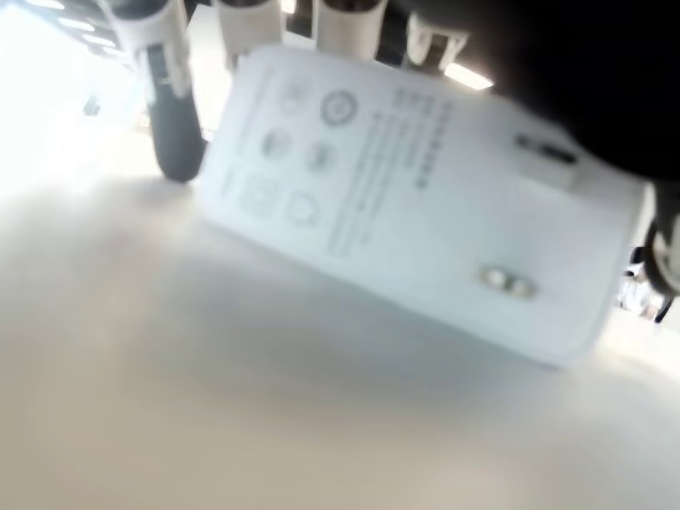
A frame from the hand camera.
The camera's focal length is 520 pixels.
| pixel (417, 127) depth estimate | 0.080 m |
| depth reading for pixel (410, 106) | 0.080 m |
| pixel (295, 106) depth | 0.086 m |
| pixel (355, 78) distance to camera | 0.083 m |
